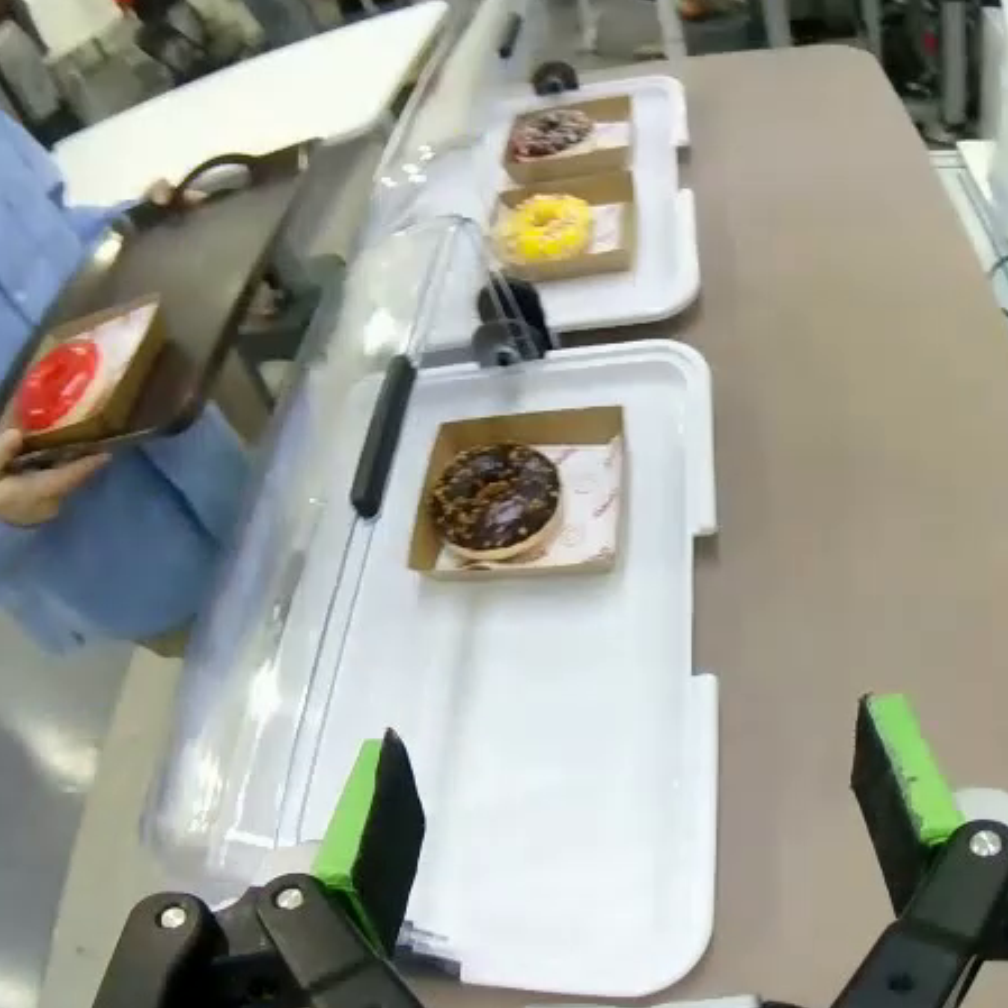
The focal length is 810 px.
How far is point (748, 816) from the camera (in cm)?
41.5
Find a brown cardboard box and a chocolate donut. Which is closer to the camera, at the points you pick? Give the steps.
Brown cardboard box: pixel (609, 111), depth ≈ 88.0 cm
Chocolate donut: pixel (495, 504), depth ≈ 53.8 cm
Comparison: 53.8 < 88.0
Answer: chocolate donut
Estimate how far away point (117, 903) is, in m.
1.354
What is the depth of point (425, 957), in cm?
37.4
